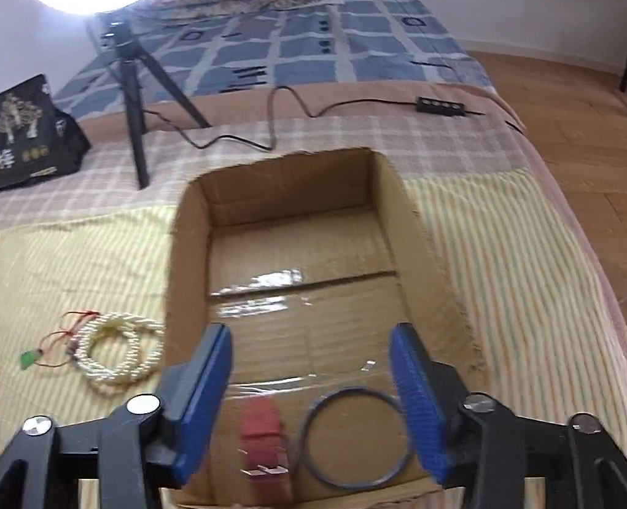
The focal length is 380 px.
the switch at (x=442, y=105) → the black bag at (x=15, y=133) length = 61.1 centimetres.
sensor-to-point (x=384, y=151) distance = 41.4 centimetres.
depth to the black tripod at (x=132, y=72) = 36.6 centimetres.
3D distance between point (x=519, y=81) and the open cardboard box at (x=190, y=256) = 146.5 centimetres.
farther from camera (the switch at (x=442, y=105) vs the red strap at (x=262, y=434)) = The switch.
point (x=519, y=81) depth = 121.8 centimetres.
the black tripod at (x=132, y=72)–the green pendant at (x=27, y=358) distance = 33.0 centimetres.
